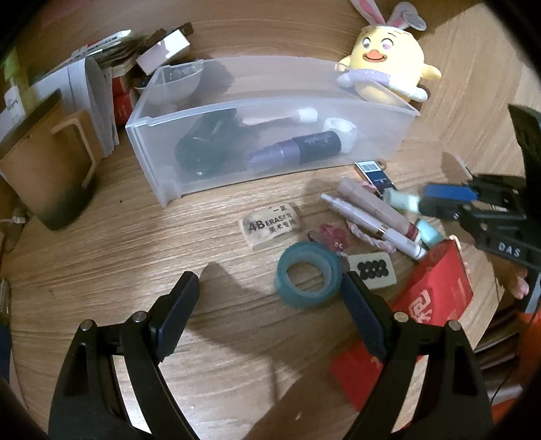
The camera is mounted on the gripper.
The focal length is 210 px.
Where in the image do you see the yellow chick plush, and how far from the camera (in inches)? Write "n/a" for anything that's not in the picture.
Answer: column 385, row 71, 9.5 inches
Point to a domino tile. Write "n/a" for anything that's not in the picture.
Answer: column 372, row 271
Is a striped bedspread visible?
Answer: No
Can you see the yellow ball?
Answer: No
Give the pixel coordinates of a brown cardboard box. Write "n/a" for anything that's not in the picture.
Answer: n/a
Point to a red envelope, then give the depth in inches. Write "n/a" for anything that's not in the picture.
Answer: column 436, row 291, 3.8 inches
